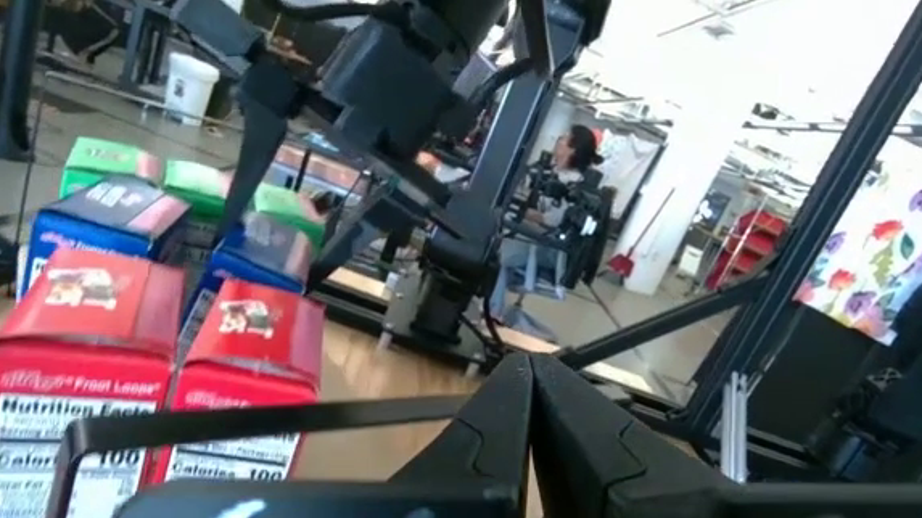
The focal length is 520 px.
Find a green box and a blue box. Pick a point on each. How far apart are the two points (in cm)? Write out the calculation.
Green box: pixel (102, 156), depth ≈ 27.5 cm
Blue box: pixel (119, 217), depth ≈ 22.4 cm
Difference across the image ≈ 6.0 cm
Depth difference = 27.5 − 22.4 = 5.1 cm
Distance = √(difference across the image² + depth difference²) = √(6.0² + 5.1²) = 7.9 cm
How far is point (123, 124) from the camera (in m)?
4.186
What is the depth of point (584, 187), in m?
1.750
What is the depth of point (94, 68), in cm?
469.4
